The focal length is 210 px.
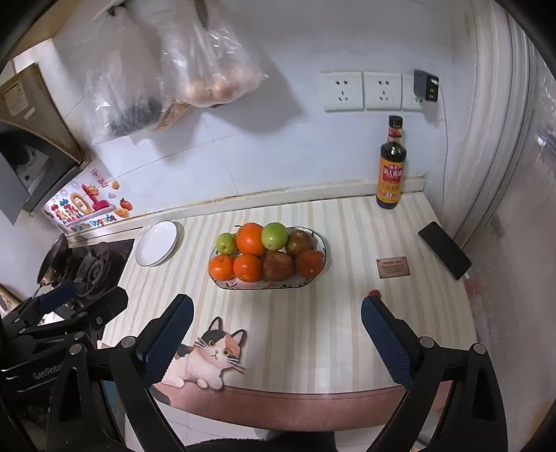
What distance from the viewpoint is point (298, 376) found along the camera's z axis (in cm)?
32.9

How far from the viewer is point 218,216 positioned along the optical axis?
0.64 m

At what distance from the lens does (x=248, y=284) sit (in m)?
0.46

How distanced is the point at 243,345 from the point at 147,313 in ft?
0.96

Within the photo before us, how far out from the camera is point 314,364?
33.7 cm

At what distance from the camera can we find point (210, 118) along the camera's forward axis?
0.41 meters

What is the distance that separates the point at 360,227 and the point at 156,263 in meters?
0.56

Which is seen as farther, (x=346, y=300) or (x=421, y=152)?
(x=421, y=152)

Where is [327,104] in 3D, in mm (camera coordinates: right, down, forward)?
(102, -270, 372)

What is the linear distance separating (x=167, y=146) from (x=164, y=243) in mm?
299

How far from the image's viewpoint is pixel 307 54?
0.29m

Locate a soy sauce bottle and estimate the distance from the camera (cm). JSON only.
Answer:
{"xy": [391, 167], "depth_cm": 41.1}

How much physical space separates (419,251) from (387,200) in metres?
0.15

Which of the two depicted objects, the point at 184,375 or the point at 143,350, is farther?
the point at 184,375

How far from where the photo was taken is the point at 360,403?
0.27 metres

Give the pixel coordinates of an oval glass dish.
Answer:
[321,243]

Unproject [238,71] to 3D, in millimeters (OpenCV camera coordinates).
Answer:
(-59, -254, 256)

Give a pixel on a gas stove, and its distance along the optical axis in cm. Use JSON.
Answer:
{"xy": [94, 268], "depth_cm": 61.4}

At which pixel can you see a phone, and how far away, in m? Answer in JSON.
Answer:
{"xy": [445, 255], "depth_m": 0.384}

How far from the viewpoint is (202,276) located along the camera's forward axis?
511 mm

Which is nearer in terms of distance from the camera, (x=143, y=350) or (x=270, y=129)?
(x=143, y=350)

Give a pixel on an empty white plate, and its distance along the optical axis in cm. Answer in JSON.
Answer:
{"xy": [157, 243], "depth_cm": 61.8}

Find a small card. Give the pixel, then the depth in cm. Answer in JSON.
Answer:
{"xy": [393, 267], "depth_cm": 41.4}
